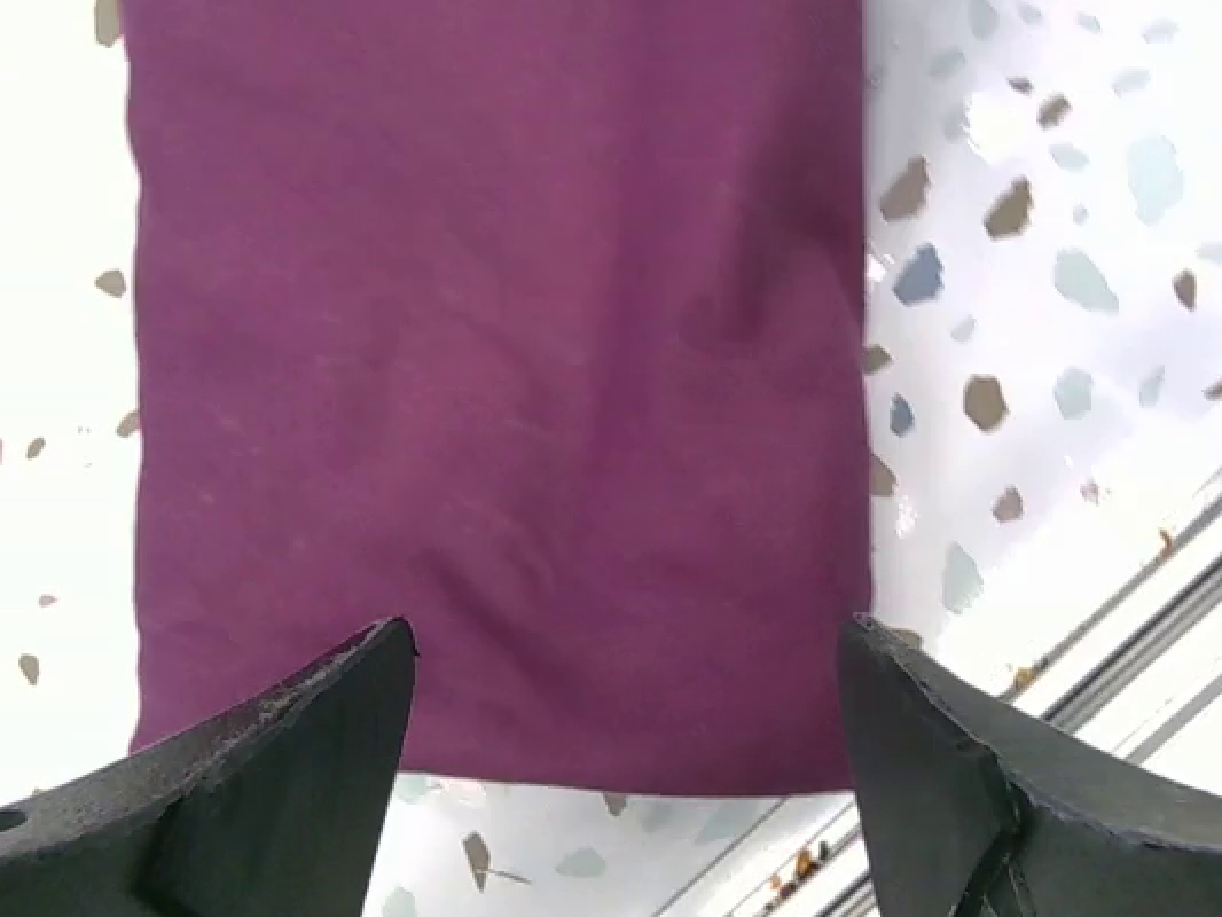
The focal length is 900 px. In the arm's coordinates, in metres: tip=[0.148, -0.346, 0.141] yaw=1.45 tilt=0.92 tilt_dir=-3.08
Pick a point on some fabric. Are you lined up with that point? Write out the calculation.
Fabric: pixel (500, 255)
Spot straight below the gripper: (714, 595)
Offset right in the image ≈ -0.056 m
Offset up in the image ≈ 0.091 m
Image right, in the arm's axes = (cos(yaw), sin(yaw)) = (cos(1.45), sin(1.45)) = (0.121, 0.993)
Image up, in the arm's axes = (-sin(yaw), cos(yaw)) = (-0.993, 0.121)
Move = offset right × image right + offset up × image up = -0.056 × (0.121, 0.993) + 0.091 × (-0.993, 0.121) = (-0.097, -0.045) m
New position = tip + move = (0.148, -0.346) + (-0.097, -0.045) = (0.051, -0.391) m
Distance to move = √((-0.097)² + (-0.045)²) = 0.107 m
Lined up (within 0.02 m)? 0.107 ≥ 0.02, so no
